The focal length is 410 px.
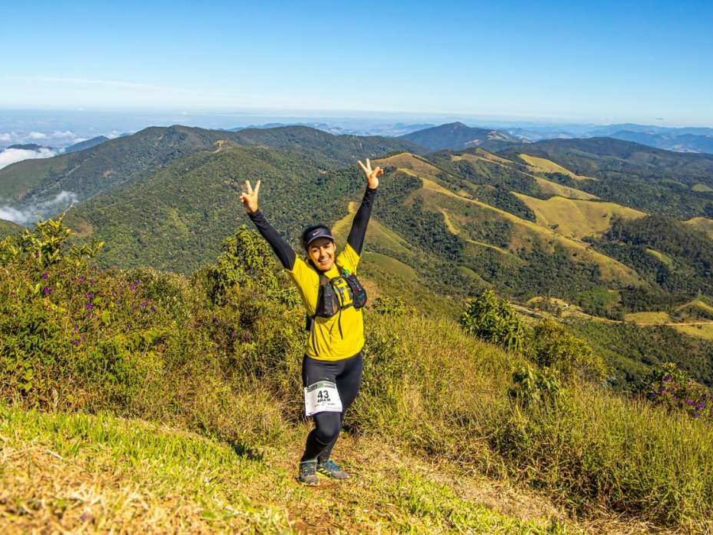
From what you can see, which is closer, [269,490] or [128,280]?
[269,490]

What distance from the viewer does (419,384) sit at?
432 cm

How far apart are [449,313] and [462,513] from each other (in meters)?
58.6

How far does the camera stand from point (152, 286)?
336 inches

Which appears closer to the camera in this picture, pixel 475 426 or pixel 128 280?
pixel 475 426

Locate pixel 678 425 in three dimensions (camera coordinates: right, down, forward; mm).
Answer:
(2658, 1305, 3247)

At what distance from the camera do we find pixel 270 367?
17.2 ft

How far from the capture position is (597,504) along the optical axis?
9.26 ft

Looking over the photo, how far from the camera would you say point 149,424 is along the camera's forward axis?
10.5 ft

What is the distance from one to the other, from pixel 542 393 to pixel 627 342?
9053cm

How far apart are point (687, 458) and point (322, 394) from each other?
2716 millimetres

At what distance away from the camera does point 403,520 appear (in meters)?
2.41

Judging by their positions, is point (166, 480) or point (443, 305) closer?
point (166, 480)

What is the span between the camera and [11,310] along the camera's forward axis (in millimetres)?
3539

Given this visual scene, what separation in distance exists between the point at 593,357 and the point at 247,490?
63.4 ft

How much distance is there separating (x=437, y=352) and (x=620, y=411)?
2.34 metres

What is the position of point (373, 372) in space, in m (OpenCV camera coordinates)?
(0.18, 1.10, 4.26)

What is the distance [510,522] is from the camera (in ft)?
8.29

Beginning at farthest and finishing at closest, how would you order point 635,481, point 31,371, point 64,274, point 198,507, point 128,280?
point 128,280, point 64,274, point 31,371, point 635,481, point 198,507

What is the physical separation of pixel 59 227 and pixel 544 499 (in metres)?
7.42

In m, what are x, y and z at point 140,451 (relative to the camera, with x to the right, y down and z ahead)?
(-1.29, 1.10, 2.50)

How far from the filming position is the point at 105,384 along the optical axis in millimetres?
3583

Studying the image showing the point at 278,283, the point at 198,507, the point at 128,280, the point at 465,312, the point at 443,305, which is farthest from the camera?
the point at 443,305
